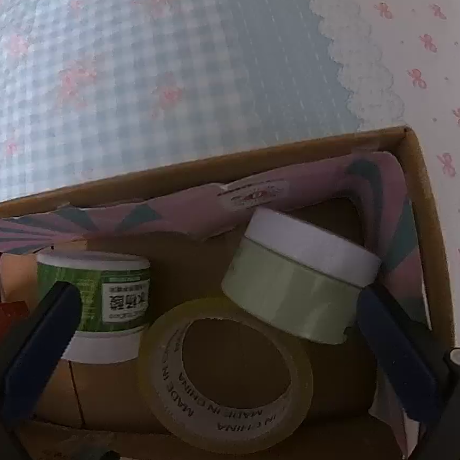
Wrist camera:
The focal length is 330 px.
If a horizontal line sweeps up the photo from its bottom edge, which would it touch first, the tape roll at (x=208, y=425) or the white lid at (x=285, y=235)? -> The tape roll.
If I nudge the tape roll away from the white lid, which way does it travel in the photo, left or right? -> Left.
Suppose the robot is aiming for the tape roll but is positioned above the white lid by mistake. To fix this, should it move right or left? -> Left.
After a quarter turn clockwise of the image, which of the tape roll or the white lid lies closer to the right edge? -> The white lid.
